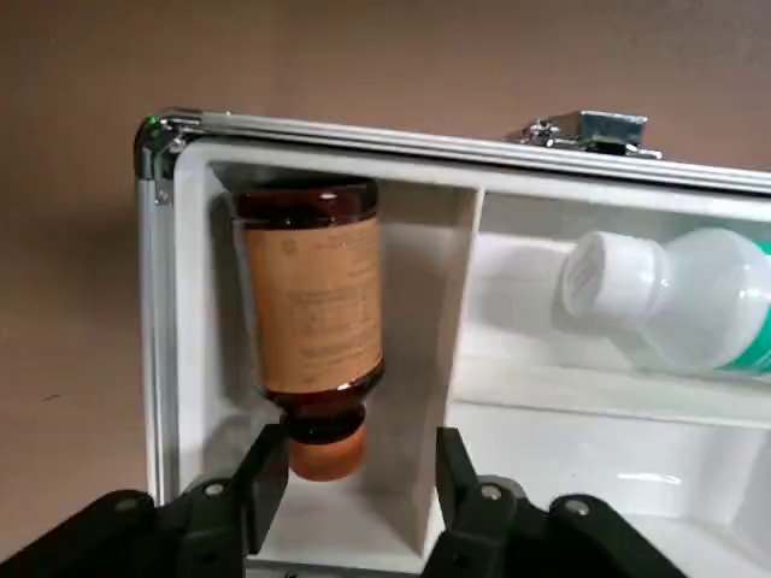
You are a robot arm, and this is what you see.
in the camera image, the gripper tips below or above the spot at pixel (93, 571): above
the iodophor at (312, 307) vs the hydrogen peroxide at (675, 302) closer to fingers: iodophor
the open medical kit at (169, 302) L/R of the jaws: left
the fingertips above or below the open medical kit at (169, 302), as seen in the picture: below
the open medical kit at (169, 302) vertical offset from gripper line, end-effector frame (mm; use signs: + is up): 51
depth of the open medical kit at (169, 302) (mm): 136
